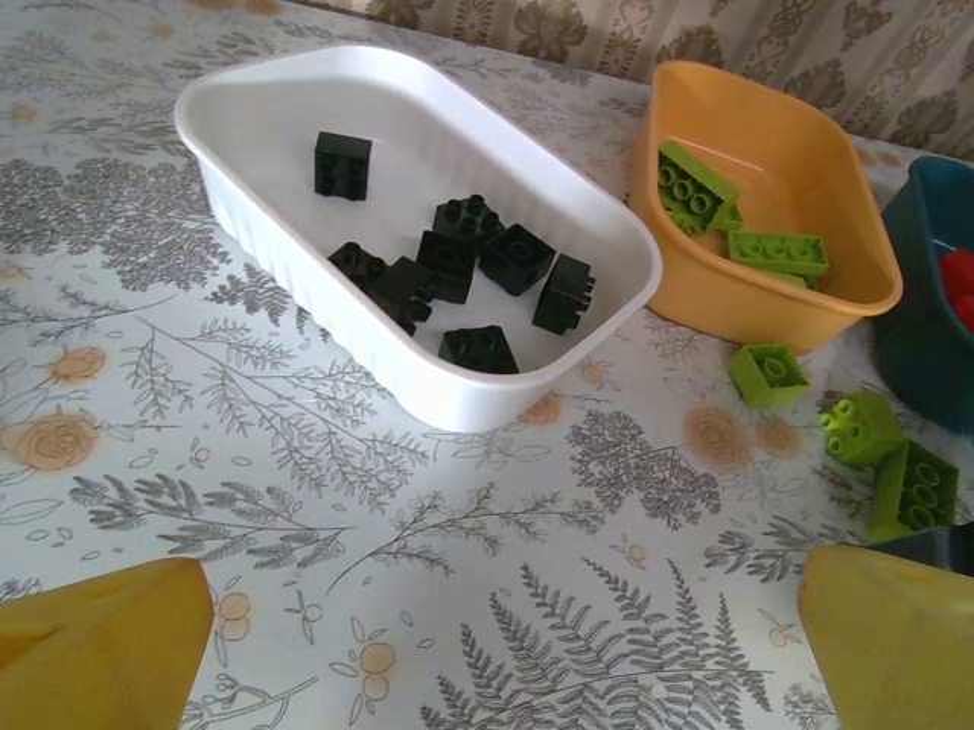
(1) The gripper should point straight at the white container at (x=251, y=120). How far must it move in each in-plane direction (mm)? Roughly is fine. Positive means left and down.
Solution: 140, -51
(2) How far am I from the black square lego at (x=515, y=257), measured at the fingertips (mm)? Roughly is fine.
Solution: 267
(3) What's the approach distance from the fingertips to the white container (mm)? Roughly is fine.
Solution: 294
